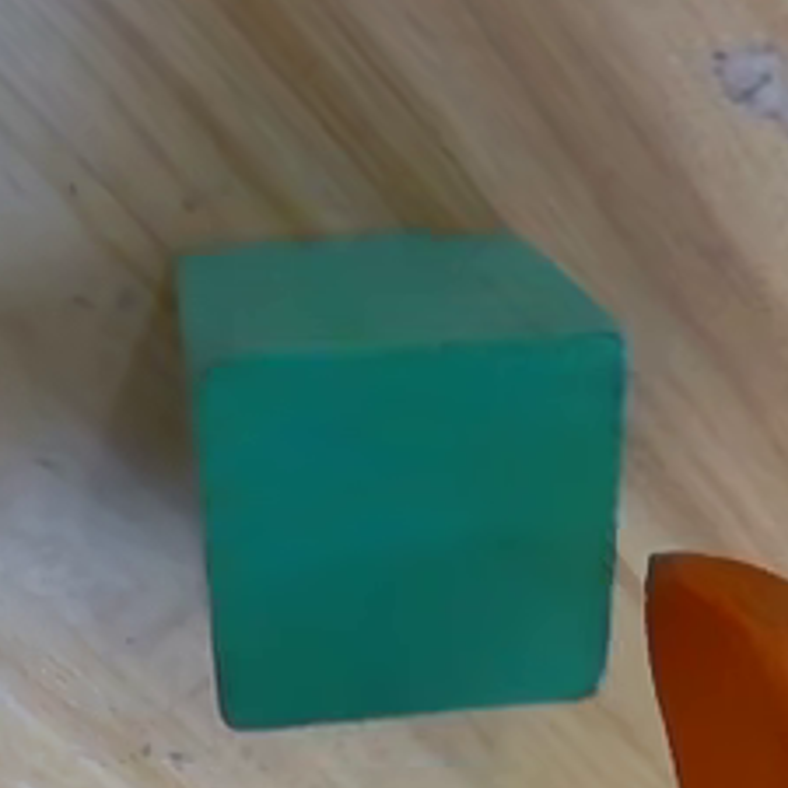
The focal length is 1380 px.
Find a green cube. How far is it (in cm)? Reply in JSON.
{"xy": [404, 397], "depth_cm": 12.8}
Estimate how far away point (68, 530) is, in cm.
17.6
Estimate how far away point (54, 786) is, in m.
0.193
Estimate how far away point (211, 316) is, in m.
0.139
